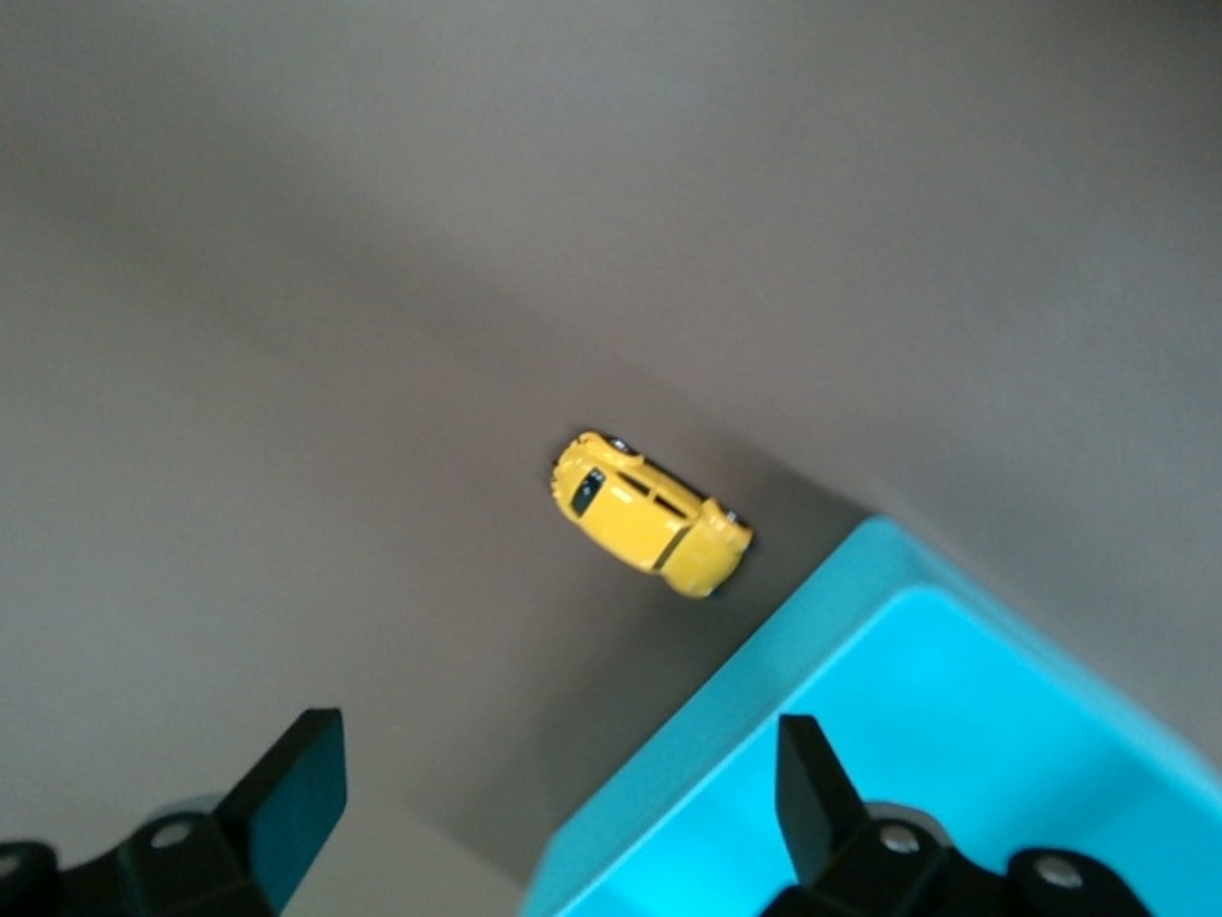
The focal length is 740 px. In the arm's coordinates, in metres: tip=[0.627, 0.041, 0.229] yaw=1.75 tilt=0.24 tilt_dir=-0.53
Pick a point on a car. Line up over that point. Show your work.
Car: at (653, 516)
Where the gripper would land: (659, 447)
Error right in the image: about 0.000 m
Error up in the image: about -0.027 m
Image right, in the arm's axes = (cos(yaw), sin(yaw)) = (cos(1.75), sin(1.75)) = (-0.178, 0.984)
Image up, in the arm's axes = (-sin(yaw), cos(yaw)) = (-0.984, -0.178)
Move = error right * image right + error up * image up = 0.000 * (-0.178, 0.984) + (-0.027) * (-0.984, -0.178) = (0.027, 0.005) m
Target = tip + move = (0.627, 0.041) + (0.027, 0.005) = (0.654, 0.046) m
Distance to move = sqrt(0.027^2 + 0.005^2) = 0.027 m
Lined up before moving (within 0.02 m)? 0.027 >= 0.02, so no
